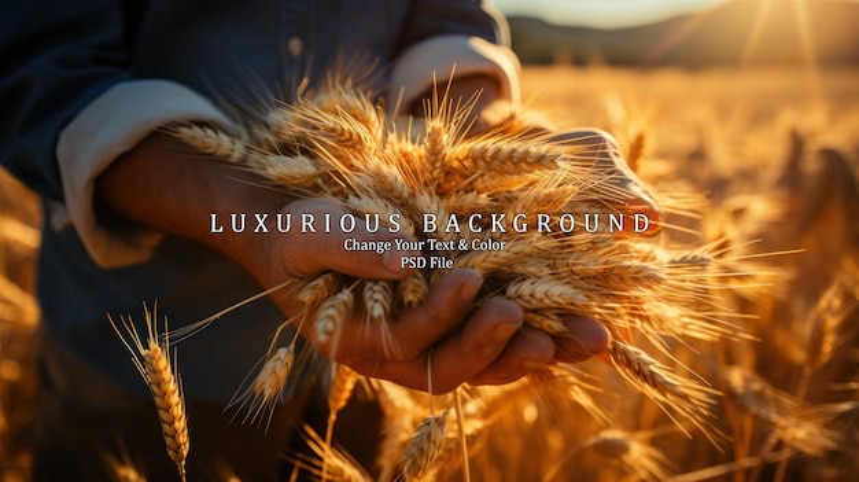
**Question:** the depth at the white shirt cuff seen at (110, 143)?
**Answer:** Around 50.7 cm.

